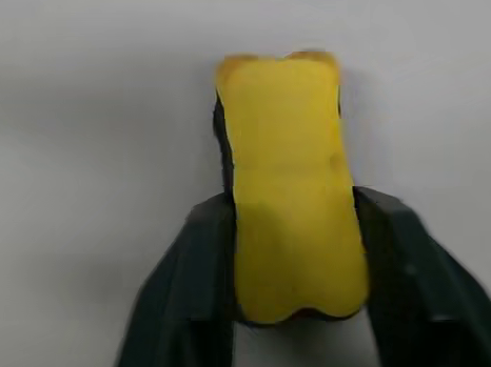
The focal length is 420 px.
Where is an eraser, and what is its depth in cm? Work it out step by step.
Pixel: (290, 181)
Edges: (274, 57), (304, 310)
Span in pixels = √((304 - 274)² + (310 - 57)²) = 255 px
Real span ≈ 6.1 cm
Depth = focal length · real span / span in pixels = 420 · 6.1 / 255 = 10.0 cm
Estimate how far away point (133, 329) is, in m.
0.061
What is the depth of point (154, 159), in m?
0.117
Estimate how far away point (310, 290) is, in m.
0.088
